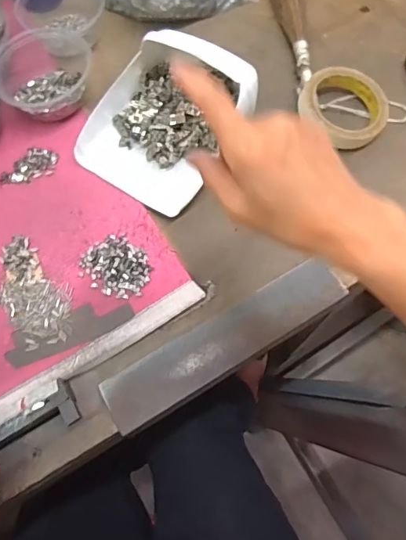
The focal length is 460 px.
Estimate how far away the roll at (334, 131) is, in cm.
52.1
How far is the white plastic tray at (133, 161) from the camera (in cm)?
50.8
